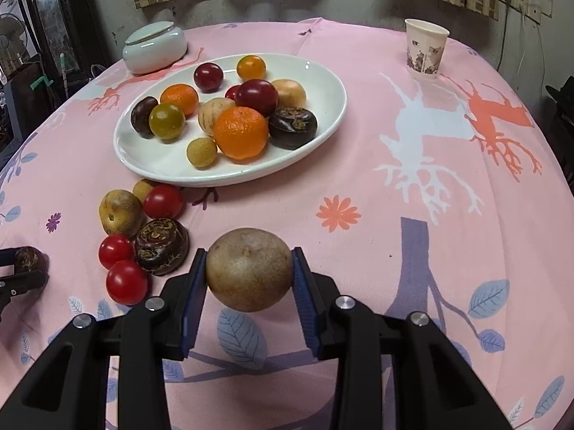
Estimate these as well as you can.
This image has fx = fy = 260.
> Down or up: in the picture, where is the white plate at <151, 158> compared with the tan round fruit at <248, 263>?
Up.
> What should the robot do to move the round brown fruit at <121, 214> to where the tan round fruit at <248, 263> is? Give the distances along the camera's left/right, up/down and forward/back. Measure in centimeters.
Right 10.1 cm / down 1.1 cm / back 8.1 cm.
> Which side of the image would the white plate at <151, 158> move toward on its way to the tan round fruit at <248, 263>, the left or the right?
Right.
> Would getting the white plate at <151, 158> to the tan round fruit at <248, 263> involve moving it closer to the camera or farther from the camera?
Closer.
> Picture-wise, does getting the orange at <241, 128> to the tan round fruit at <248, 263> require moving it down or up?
Down.
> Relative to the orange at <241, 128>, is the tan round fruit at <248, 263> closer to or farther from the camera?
Closer.
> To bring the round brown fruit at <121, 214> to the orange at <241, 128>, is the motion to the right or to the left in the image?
Right.
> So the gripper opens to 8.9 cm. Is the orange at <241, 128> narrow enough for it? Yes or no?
Yes.
